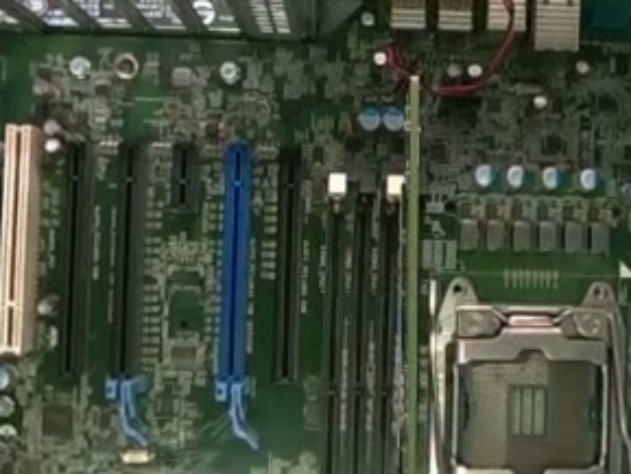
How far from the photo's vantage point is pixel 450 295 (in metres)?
0.336

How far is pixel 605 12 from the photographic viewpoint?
325 mm

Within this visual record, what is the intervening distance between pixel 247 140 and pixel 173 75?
3.9 centimetres

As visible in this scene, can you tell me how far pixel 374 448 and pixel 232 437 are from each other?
0.055 m

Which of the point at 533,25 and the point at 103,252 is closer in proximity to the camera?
the point at 533,25

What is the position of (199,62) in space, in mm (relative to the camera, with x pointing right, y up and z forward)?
(-45, 69, 340)

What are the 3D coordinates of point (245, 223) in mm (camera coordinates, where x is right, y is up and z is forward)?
(-26, 5, 332)

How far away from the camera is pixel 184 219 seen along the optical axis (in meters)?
0.340

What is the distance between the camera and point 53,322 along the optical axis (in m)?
0.339

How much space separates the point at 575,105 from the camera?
337 mm

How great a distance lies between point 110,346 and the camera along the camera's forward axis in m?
0.338

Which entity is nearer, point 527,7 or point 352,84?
point 527,7

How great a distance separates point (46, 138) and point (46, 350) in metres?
0.082

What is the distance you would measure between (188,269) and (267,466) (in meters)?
0.082

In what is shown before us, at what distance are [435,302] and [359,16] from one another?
0.117 m

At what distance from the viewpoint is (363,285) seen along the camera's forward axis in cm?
33.7

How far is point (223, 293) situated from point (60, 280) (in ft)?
0.211

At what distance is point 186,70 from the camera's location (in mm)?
338

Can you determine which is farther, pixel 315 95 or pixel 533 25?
pixel 315 95

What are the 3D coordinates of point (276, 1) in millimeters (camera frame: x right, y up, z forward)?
(-13, 77, 279)

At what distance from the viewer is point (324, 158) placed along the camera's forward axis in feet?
1.111
